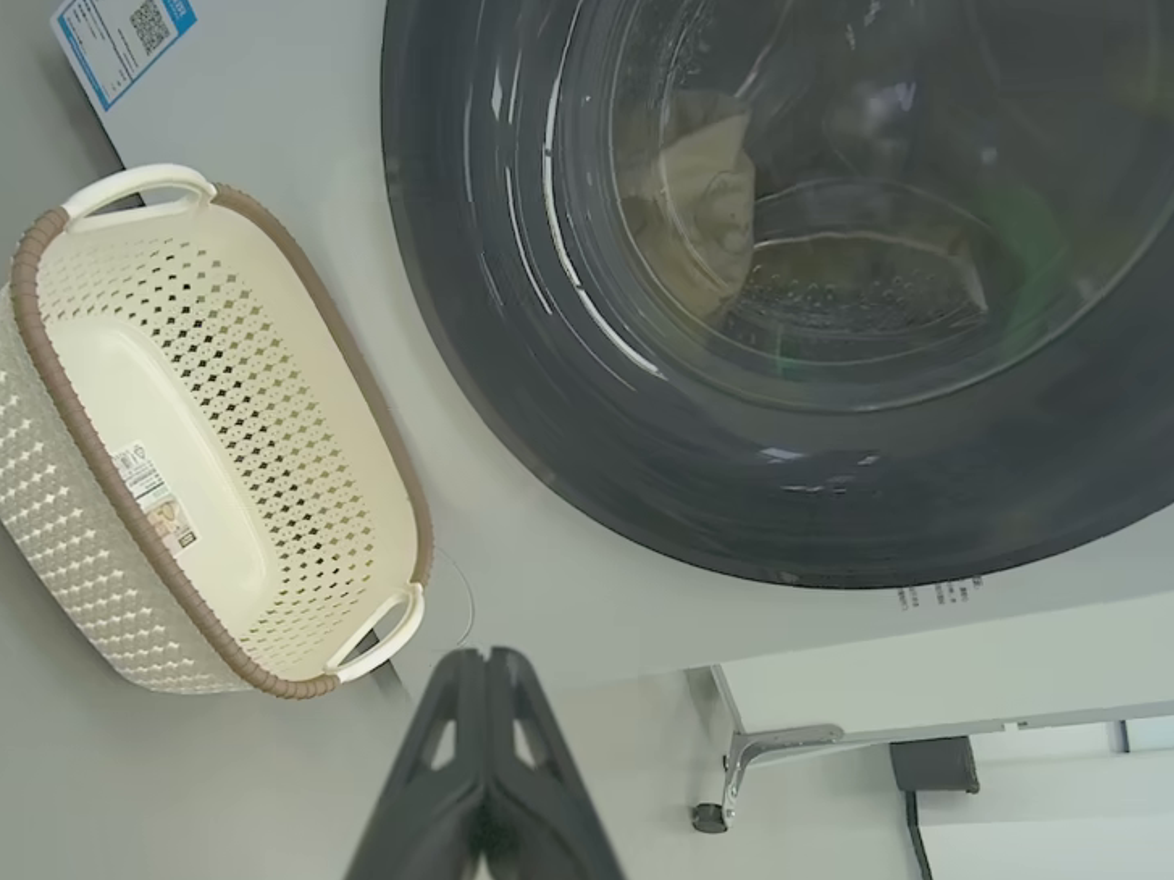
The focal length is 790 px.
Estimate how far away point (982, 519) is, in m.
0.40
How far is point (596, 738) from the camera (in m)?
1.04
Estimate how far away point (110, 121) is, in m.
0.54
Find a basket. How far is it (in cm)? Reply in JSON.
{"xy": [170, 420], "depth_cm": 56.5}
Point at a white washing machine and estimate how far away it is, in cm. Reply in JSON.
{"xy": [916, 312], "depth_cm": 41.5}
